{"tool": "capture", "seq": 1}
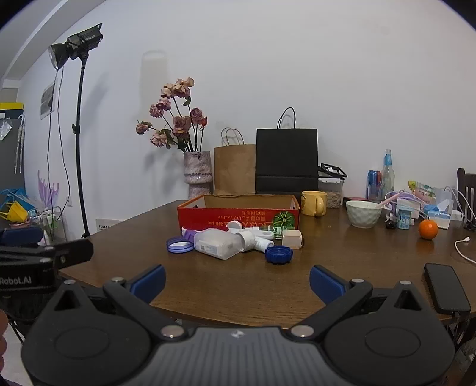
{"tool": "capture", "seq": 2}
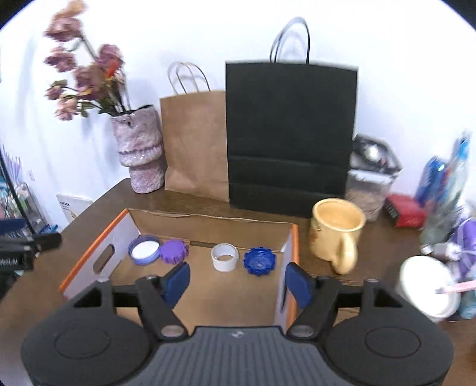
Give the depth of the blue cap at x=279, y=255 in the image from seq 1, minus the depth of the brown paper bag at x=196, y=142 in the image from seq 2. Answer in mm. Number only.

-99

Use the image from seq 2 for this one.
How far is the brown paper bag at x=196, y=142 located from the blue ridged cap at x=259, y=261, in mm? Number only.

326

